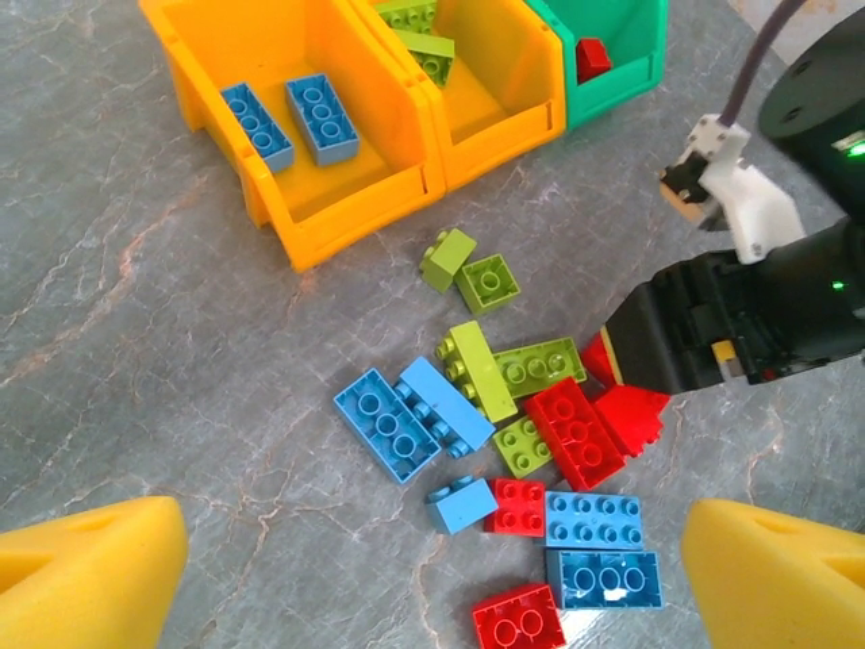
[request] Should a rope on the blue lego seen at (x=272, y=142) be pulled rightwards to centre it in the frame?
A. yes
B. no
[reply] A. yes
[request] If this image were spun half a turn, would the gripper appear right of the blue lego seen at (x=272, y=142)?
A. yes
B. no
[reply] B. no
